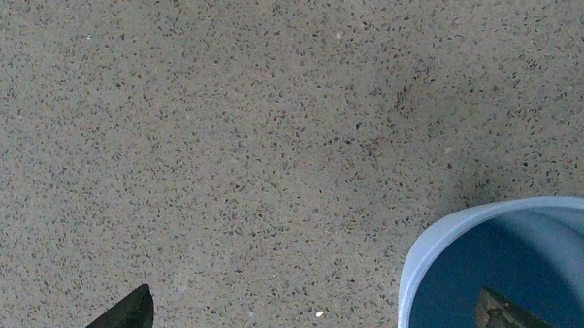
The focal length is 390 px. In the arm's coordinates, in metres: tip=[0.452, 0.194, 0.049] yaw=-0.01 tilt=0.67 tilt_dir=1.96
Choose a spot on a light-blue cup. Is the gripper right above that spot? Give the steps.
Light-blue cup: at (520, 246)
Spot straight below the gripper: (347, 276)
Error right in the picture ≈ 0.085 m
Error up in the picture ≈ 0.018 m
Picture right, in the arm's axes = (cos(yaw), sin(yaw)) = (cos(-0.01), sin(-0.01)) = (1.000, -0.010)
Picture up, in the arm's axes = (-sin(yaw), cos(yaw)) = (0.010, 1.000)
Move = error right × picture right + error up × picture up = 0.085 × (1.000, -0.010) + 0.018 × (0.010, 1.000) = (0.085, 0.017) m
New position = tip + move = (0.452, 0.194) + (0.085, 0.017) = (0.537, 0.211) m
Length of the move = √(0.085² + 0.017²) = 0.087 m
Lined up (within 0.02 m)? 0.087 ≥ 0.02, so no
